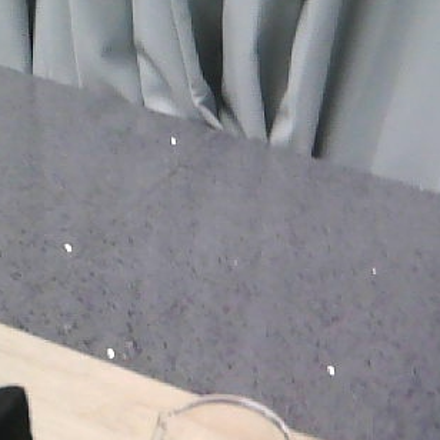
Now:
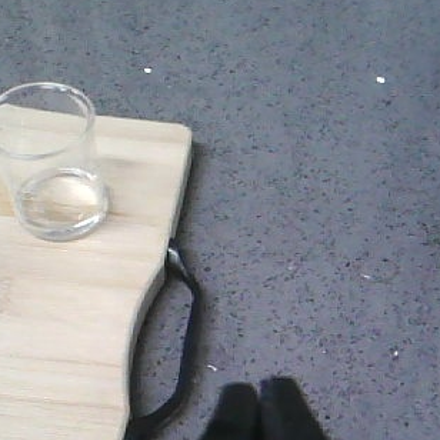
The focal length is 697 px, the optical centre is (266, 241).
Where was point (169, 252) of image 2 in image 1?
out of view
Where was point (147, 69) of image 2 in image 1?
[331, 368]
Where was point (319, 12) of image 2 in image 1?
out of view
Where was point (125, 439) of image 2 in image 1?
out of view
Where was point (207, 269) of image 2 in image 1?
out of view
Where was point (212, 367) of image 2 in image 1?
out of view
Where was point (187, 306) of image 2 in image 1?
out of view
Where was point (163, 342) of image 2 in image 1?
out of view
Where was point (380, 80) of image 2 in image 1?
out of view
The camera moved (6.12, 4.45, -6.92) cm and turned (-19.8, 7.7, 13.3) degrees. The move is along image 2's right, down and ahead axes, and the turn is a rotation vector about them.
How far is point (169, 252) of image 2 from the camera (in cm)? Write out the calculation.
In image 1: out of view, so can't triangulate
Depth by eye: about 34.6 cm
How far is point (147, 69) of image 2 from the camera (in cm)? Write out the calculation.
In image 1: (331, 368)
Lens distortion: small
Corrected for the turn = (331, 368) rotated by (19.8, -7.7, -13.3) degrees = (236, 119)
Parallax in x = 236 - 147 = 89 px
Pixels from centre = 236 - 266 = -30 px
Depth = (focal length * move right - pixels from centre * move ahead) / parallax = (697 * 6.12 - (-30) * (-6.92)) / 89 = (4265.64 - 207.6) / 89 = 4058.04 / 89 = 45.6 cm
